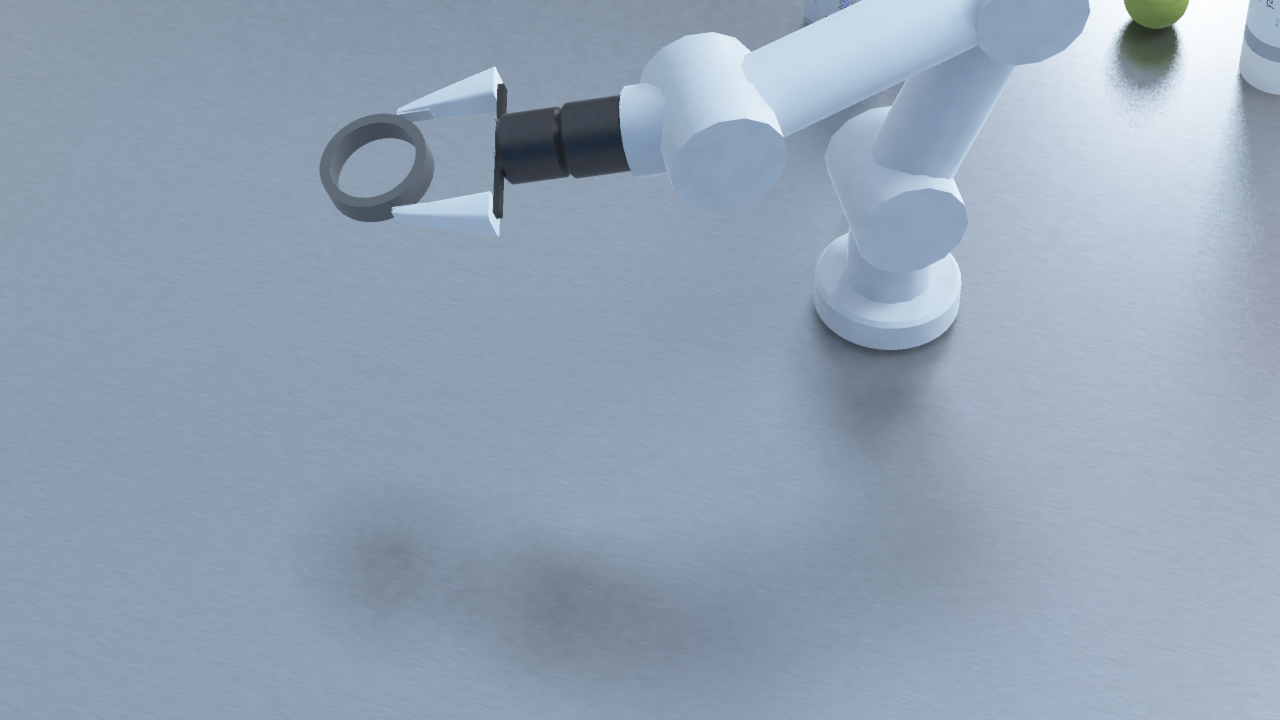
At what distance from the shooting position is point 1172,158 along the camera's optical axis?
4.104 metres

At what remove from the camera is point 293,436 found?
3828 millimetres

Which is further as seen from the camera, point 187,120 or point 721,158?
point 187,120

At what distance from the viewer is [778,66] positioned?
3619 millimetres

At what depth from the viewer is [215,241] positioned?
3.997 m

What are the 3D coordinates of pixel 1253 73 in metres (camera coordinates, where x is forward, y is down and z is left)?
(4.167, -0.272, -0.583)

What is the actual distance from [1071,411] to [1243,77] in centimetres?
48.6

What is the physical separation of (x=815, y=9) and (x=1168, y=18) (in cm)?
33.8

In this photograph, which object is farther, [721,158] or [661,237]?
[661,237]

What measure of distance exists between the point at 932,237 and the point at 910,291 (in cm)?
8.3

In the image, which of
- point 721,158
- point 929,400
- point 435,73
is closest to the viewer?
point 721,158

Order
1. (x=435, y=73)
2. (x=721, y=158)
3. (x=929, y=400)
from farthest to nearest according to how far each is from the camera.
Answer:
(x=435, y=73) > (x=929, y=400) > (x=721, y=158)

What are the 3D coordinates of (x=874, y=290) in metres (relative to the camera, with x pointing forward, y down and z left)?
(3.902, -0.062, -0.209)

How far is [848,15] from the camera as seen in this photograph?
11.978ft

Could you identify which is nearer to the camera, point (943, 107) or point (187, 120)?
point (943, 107)

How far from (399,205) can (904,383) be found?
0.509m

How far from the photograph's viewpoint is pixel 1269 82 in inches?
163.85

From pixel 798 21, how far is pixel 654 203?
0.962 ft

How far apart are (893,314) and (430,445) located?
16.98 inches

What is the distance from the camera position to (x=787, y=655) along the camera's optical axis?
12.024ft

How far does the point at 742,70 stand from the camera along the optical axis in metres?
3.619

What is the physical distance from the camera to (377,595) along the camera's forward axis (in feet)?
12.144

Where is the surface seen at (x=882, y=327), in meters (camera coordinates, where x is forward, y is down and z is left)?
(3.894, -0.029, -0.216)
